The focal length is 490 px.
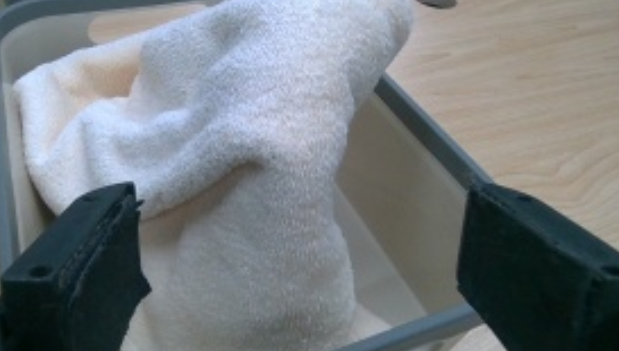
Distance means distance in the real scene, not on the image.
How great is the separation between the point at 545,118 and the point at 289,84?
32.9cm

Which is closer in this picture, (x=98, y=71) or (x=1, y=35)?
(x=1, y=35)

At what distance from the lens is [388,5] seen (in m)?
0.196

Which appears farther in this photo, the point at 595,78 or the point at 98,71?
the point at 595,78

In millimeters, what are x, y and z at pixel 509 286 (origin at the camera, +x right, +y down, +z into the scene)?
(34, 19, 89)

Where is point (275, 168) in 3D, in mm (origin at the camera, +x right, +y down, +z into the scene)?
(-11, -2, 158)

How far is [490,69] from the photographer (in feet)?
1.554

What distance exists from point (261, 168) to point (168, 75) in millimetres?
94

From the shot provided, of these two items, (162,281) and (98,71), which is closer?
(162,281)

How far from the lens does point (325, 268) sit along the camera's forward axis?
0.176 m

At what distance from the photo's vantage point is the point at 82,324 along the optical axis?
68 millimetres

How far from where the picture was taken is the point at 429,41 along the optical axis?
0.497 m

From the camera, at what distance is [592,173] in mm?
384

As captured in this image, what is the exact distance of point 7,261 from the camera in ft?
0.507

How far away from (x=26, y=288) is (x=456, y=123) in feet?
1.246

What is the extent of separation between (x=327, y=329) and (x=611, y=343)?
0.126 meters

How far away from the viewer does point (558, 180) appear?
0.373 metres

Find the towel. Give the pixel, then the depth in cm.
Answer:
(246,130), 15.9 cm
